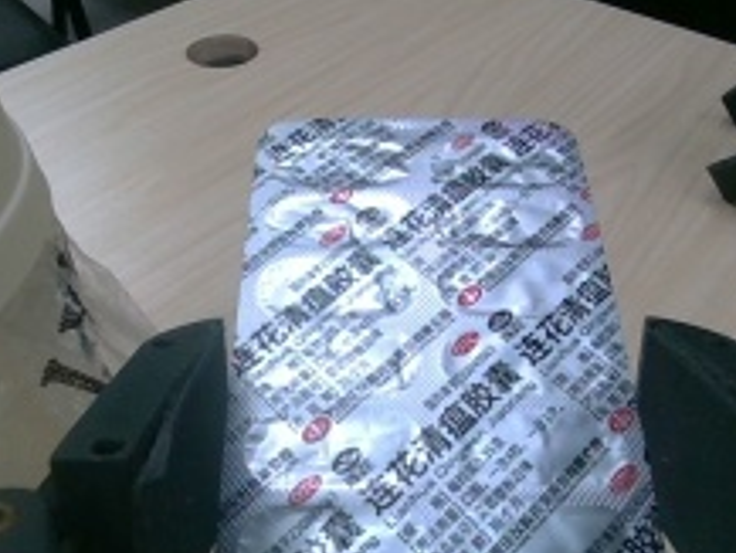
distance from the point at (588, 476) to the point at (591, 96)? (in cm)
They're about 42.3 cm apart.
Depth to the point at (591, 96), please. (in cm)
Its depth is about 47.6 cm.
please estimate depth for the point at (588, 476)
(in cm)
Close to 9.3 cm.
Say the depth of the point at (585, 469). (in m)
Its depth is about 0.094 m.
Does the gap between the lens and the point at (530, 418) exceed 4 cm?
yes
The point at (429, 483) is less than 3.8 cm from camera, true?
no
